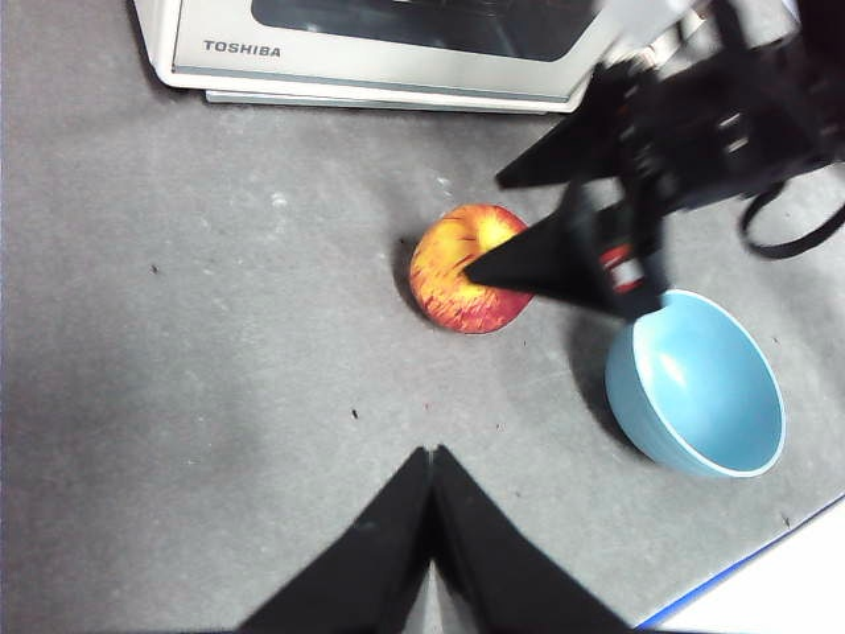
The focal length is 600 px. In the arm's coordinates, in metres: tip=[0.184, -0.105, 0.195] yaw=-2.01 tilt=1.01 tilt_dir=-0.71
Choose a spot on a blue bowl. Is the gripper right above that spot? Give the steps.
Blue bowl: at (696, 383)
Going straight down, the gripper lands at: (268, 604)
Offset right in the image ≈ 0.276 m
Offset up in the image ≈ 0.157 m
Image right, in the arm's axes = (cos(yaw), sin(yaw)) = (cos(-2.01), sin(-2.01)) = (-0.425, -0.905)
Image up, in the arm's axes = (-sin(yaw), cos(yaw)) = (0.905, -0.425)
Move = offset right × image right + offset up × image up = 0.276 × (-0.425, -0.905) + 0.157 × (0.905, -0.425) = (0.025, -0.317) m
New position = tip + move = (0.184, -0.105) + (0.025, -0.317) = (0.209, -0.422) m
Length of the move = √(0.025² + (-0.317)²) = 0.318 m
Lined up (within 0.02 m)? 0.318 ≥ 0.02, so no
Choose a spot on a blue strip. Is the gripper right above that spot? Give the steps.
Blue strip: at (704, 585)
Going straight down, the gripper lands at: (268, 604)
Offset right in the image ≈ 0.265 m
Offset up in the image ≈ 0.027 m
Image right, in the arm's axes = (cos(yaw), sin(yaw)) = (cos(-2.01), sin(-2.01)) = (-0.425, -0.905)
Image up, in the arm's axes = (-sin(yaw), cos(yaw)) = (0.905, -0.425)
Move = offset right × image right + offset up × image up = 0.265 × (-0.425, -0.905) + 0.027 × (0.905, -0.425) = (-0.088, -0.251) m
New position = tip + move = (0.184, -0.105) + (-0.088, -0.251) = (0.096, -0.356) m
Length of the move = √((-0.088)² + (-0.251)²) = 0.266 m
Lined up (within 0.02 m)? 0.266 ≥ 0.02, so no
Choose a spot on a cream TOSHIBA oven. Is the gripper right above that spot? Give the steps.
Cream TOSHIBA oven: at (384, 54)
Going straight down, the gripper lands at: (268, 604)
Offset right in the image ≈ 0.011 m
Offset up in the image ≈ 0.297 m
Image right, in the arm's axes = (cos(yaw), sin(yaw)) = (cos(-2.01), sin(-2.01)) = (-0.425, -0.905)
Image up, in the arm's axes = (-sin(yaw), cos(yaw)) = (0.905, -0.425)
Move = offset right × image right + offset up × image up = 0.011 × (-0.425, -0.905) + 0.297 × (0.905, -0.425) = (0.264, -0.136) m
New position = tip + move = (0.184, -0.105) + (0.264, -0.136) = (0.448, -0.241) m
Length of the move = √(0.264² + (-0.136)²) = 0.297 m
Lined up (within 0.02 m)? 0.297 ≥ 0.02, so no
